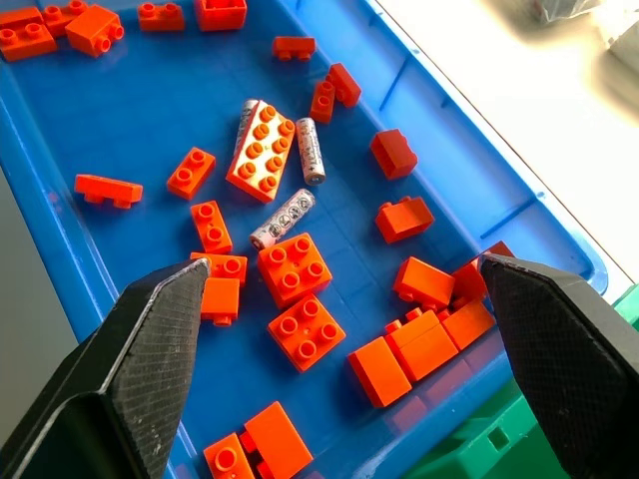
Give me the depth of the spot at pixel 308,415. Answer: The camera is 19.5 cm from the spot at pixel 308,415.
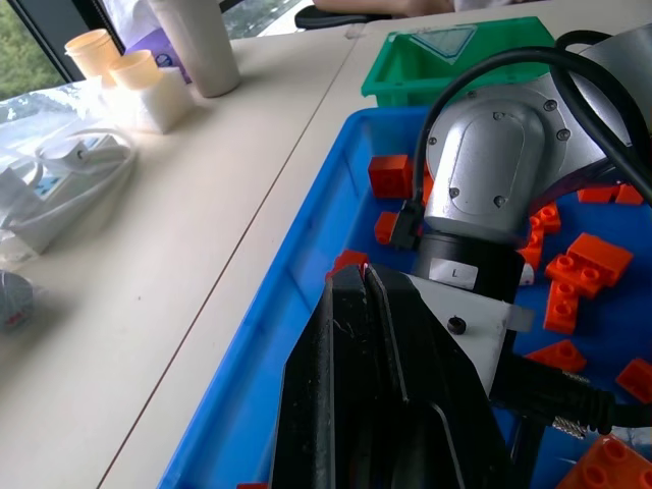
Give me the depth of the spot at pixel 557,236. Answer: The camera is 26.8 cm from the spot at pixel 557,236.
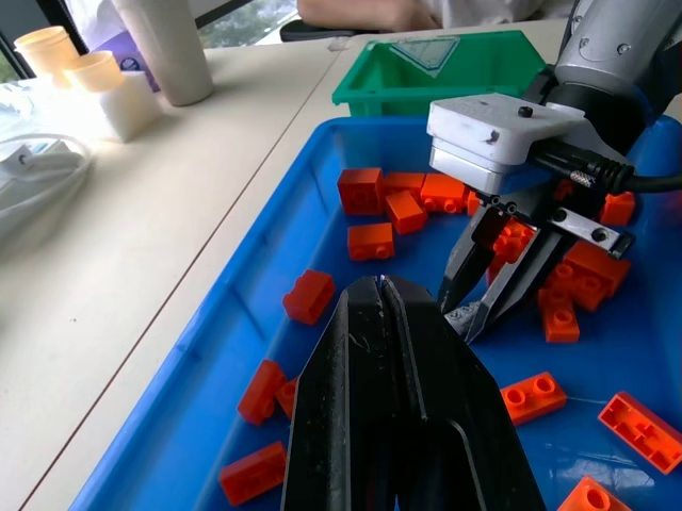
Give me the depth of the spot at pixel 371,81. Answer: The camera is 38.4 cm from the spot at pixel 371,81.
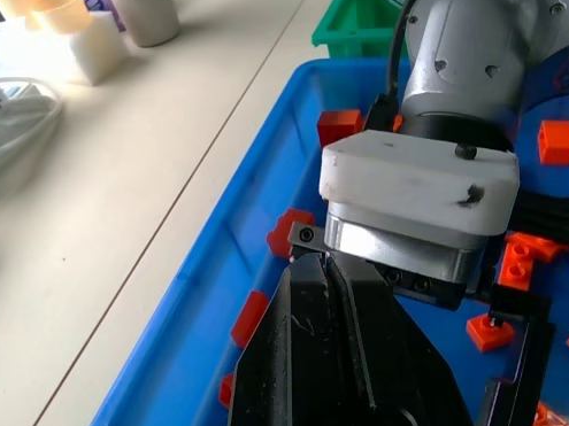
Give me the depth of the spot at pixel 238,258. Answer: The camera is 26.3 cm from the spot at pixel 238,258.
